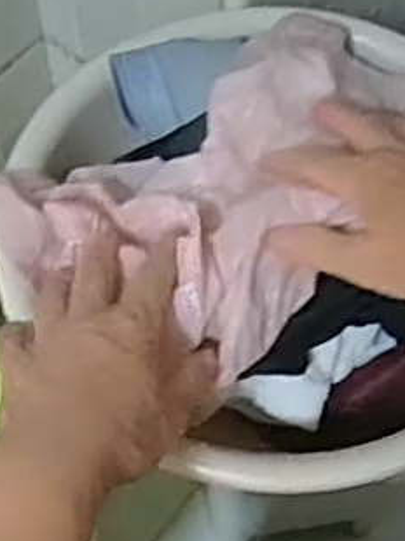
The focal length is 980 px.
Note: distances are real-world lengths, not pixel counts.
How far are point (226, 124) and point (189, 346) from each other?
13.3 cm

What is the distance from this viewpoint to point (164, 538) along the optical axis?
0.91 m

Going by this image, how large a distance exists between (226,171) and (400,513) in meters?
0.55

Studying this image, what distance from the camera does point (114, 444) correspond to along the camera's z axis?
1.305ft

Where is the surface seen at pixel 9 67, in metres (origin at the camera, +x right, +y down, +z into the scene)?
(-0.164, -0.174, 0.840)

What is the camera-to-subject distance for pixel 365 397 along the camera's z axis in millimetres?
559

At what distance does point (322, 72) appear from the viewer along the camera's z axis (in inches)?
21.97

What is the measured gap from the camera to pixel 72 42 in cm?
83.3

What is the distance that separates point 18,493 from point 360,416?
0.856ft

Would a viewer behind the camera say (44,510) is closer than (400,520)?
Yes

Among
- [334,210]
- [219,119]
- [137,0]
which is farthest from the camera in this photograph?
[137,0]

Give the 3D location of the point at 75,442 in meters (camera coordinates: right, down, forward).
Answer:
(-0.049, 0.067, 0.387)

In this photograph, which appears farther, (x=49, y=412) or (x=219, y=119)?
(x=219, y=119)

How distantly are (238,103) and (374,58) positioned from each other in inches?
5.09

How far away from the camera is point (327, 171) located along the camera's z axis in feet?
1.63

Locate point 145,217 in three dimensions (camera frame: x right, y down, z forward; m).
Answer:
(-0.031, -0.030, 0.544)

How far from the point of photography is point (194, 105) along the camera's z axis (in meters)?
0.59

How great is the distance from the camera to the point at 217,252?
0.50m

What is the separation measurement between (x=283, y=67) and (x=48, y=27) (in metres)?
0.35

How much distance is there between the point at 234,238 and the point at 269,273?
0.084ft

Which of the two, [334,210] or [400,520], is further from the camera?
[400,520]

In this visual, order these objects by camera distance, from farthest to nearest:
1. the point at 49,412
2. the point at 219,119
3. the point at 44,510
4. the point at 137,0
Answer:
the point at 137,0
the point at 219,119
the point at 49,412
the point at 44,510

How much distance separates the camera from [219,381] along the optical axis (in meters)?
0.50
